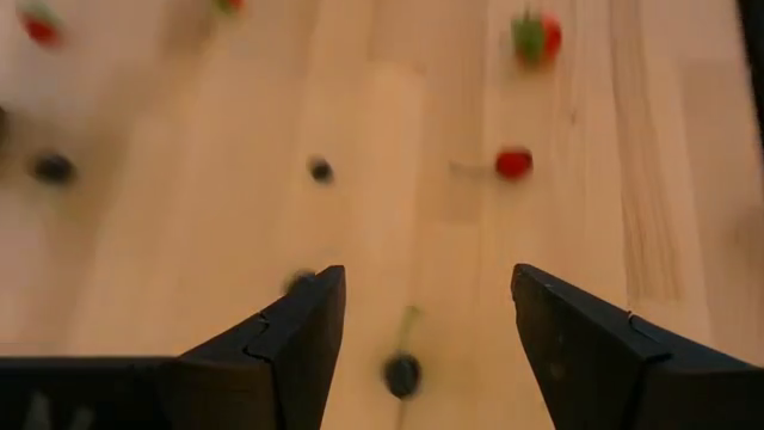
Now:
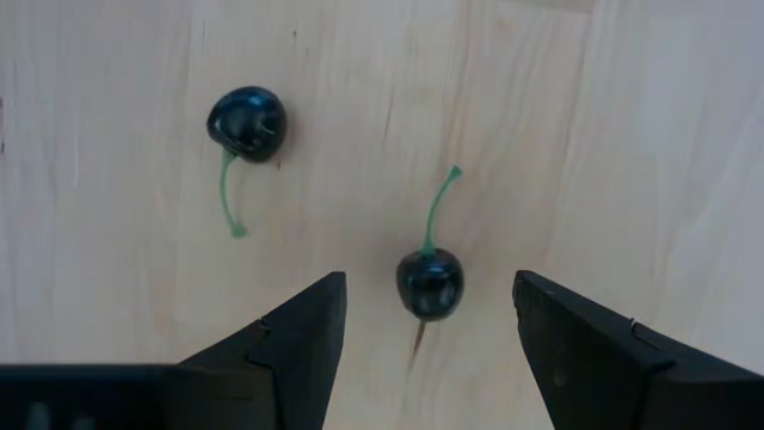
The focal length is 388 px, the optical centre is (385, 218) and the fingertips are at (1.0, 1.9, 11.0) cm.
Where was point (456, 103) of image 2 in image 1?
[413, 272]
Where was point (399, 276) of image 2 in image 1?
[384, 371]
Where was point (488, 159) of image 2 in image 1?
[432, 301]
